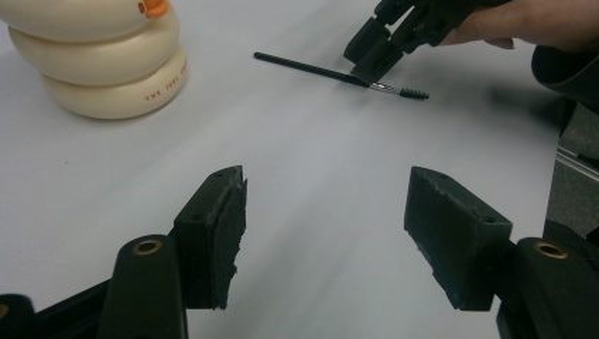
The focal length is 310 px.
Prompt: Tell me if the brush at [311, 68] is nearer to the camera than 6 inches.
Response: no

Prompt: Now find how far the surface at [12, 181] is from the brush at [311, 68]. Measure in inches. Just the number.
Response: 10

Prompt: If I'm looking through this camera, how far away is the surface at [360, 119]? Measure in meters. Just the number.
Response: 0.27

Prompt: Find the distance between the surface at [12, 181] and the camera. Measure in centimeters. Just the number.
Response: 20

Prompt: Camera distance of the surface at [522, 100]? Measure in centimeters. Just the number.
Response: 31

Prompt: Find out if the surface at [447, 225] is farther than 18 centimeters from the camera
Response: no

